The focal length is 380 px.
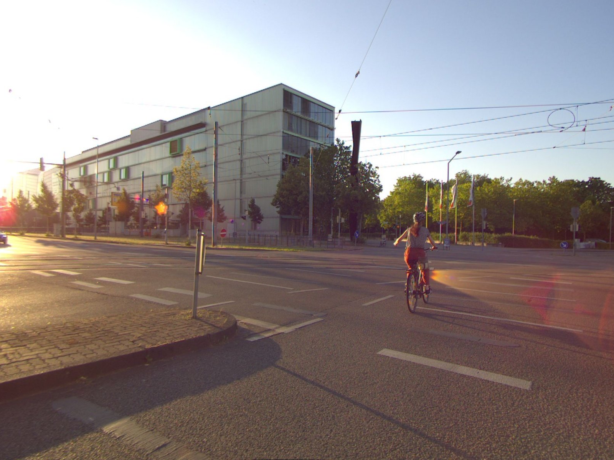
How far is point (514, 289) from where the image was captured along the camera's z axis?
8.36 metres

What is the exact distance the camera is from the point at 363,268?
11646 mm

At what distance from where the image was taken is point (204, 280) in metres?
8.68

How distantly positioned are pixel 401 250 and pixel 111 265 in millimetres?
8894

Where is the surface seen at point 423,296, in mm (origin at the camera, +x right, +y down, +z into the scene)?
(2234, 1220, 7364)

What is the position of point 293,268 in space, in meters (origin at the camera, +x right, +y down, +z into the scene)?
(-0.41, 1.10, 11.16)

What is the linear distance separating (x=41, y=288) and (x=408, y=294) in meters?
7.37

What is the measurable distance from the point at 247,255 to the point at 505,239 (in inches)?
1917

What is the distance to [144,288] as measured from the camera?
7.60 m

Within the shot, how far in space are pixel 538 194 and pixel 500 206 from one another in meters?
14.8

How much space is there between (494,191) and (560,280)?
69358 millimetres

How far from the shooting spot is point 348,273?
10.4 metres

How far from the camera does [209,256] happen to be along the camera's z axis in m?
14.5

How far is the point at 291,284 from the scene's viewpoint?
8512 millimetres

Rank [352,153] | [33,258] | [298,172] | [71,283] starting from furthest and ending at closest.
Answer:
[352,153] > [298,172] > [33,258] > [71,283]

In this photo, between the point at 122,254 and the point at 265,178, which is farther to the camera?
the point at 265,178

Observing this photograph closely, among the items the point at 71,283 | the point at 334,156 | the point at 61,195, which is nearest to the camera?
the point at 71,283

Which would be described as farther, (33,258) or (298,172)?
(298,172)

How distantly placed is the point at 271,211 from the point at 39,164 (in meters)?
44.3

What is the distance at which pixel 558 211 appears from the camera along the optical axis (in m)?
77.3

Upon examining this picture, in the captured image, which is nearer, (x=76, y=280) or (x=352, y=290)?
(x=352, y=290)

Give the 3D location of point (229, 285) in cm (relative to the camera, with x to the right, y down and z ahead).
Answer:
(-171, 116, 822)

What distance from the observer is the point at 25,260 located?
12356 mm
